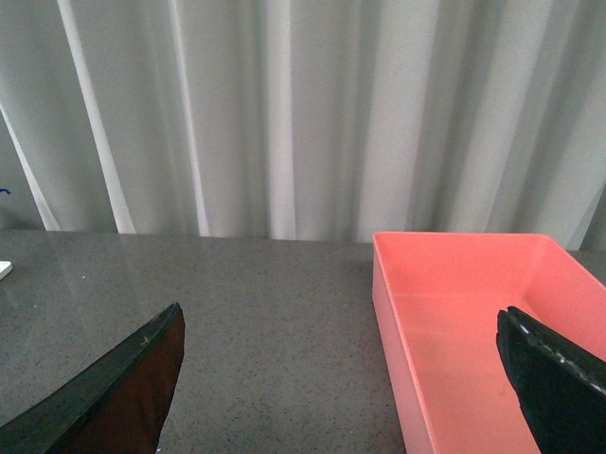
Q1. Could you check if the white tray at pixel (5,270) is closer to the camera than 940mm? (Y/N)
A1. Y

Q2. What distance is the point at (109,101) from the camera at?
A2. Around 594mm

Q3. I need to know: is the point at (260,230) nearer the camera than the point at (326,346) is? (Y/N)
A3. N

Q4. is the camera less than 800mm away from the point at (403,305)
(Y/N)
A4. Y

Q5. Which of the point at (533,257) and the point at (266,205) is at the greater distance from the camera?
A5. The point at (266,205)

Q6. Looking at this photo, what's the depth of the point at (562,94)?
A6. Around 573mm

